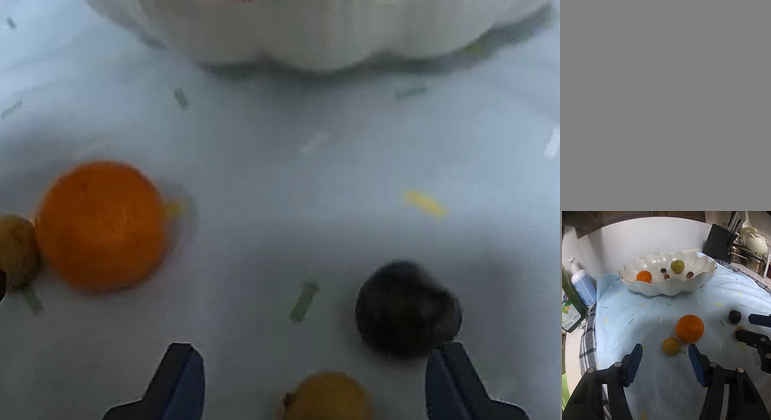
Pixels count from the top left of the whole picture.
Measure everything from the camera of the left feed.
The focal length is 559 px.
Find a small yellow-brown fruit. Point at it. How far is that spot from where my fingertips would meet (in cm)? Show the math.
Where the fingertips would meet: at (319, 358), depth ≈ 12.9 cm
Small yellow-brown fruit: at (326, 411), depth ≈ 13.2 cm
Ahead = object depth − fingertip depth = 13.2 − 12.9 = 0.3 cm
Right of the fingertips ≈ 0.2 cm
Down from the fingertips ≈ 1.5 cm
Total distance = √(ahead² + right² + down²) = √(0.3² + 0.2² + 1.5²) = 1.5 cm
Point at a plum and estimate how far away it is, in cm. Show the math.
Location: (407, 307)
Edge pixels: (370, 349), (438, 280)
Span in pixels = √((438 − 370)² + (349 − 280)²) = 97 px
Physical span ≈ 2.7 cm
Distance from the camera = focal length × physical span / span in pixels = 559 × 2.7 / 97 = 15.6 cm
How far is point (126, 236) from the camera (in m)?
0.164
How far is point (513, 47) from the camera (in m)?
0.257
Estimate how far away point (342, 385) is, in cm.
13.6
